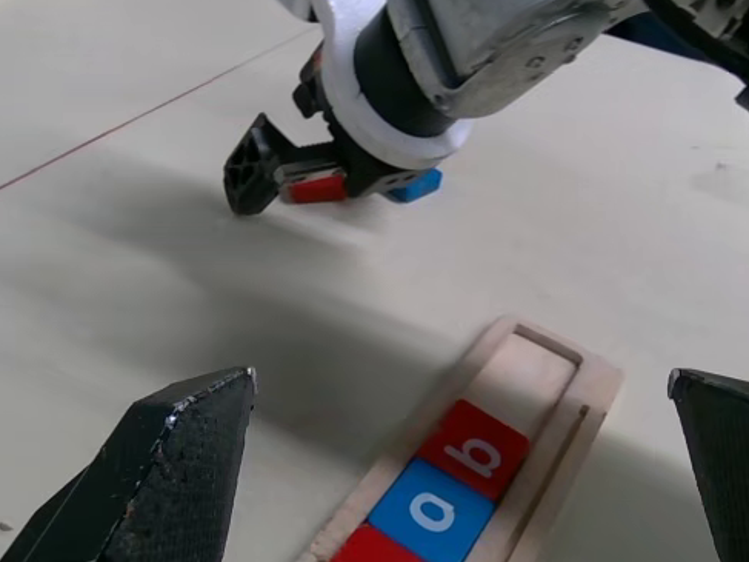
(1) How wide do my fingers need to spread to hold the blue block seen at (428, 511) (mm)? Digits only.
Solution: 34
